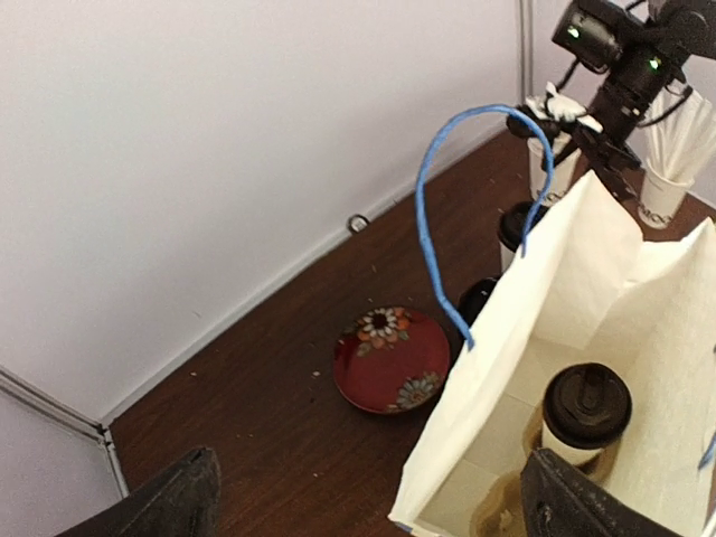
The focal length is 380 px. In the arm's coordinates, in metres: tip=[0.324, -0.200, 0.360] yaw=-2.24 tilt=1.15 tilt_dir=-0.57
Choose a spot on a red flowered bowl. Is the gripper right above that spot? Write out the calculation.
Red flowered bowl: at (392, 364)
Spot straight below the gripper: (439, 530)
Error right in the picture ≈ -0.047 m
Error up in the picture ≈ 0.217 m
Picture right, in the arm's axes = (cos(yaw), sin(yaw)) = (cos(-2.24), sin(-2.24)) = (-0.620, -0.784)
Picture up, in the arm's axes = (-sin(yaw), cos(yaw)) = (0.784, -0.620)
Move = error right × picture right + error up × picture up = -0.047 × (-0.620, -0.784) + 0.217 × (0.784, -0.620) = (0.199, -0.098) m
Goal = tip + move = (0.324, -0.200) + (0.199, -0.098) = (0.523, -0.298) m
Distance to move = √(0.199² + (-0.098)²) = 0.222 m
Lined up (within 0.02 m)? 0.222 ≥ 0.02, so no
